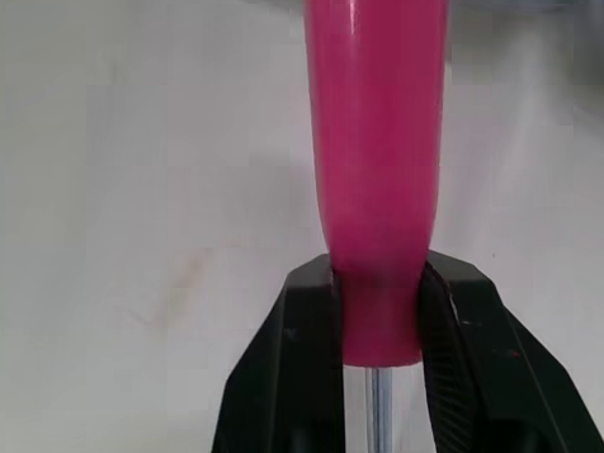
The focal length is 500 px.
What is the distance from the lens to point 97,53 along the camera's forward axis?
122mm

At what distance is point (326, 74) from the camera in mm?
78

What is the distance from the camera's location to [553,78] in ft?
0.422

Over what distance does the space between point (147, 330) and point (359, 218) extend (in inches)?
2.92

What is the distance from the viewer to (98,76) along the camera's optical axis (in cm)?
12.2

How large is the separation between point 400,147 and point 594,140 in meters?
0.086

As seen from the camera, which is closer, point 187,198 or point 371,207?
point 371,207

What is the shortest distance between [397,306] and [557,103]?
0.274 feet

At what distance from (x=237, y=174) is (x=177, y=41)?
35 millimetres

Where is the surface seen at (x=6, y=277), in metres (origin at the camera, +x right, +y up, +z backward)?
(-0.073, -0.013, -0.126)

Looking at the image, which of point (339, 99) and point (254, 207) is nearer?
point (339, 99)

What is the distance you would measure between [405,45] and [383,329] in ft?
0.154

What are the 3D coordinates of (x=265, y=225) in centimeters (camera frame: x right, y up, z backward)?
(-0.9, 0.0, -12.8)

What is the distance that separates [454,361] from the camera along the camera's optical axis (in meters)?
0.066

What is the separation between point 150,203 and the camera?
12.6cm

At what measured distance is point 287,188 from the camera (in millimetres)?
127

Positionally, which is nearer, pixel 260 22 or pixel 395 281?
pixel 395 281

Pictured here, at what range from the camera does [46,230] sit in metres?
0.126

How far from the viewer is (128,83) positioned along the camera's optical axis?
0.403ft

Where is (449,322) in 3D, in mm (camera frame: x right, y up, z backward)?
(21, -14, -69)
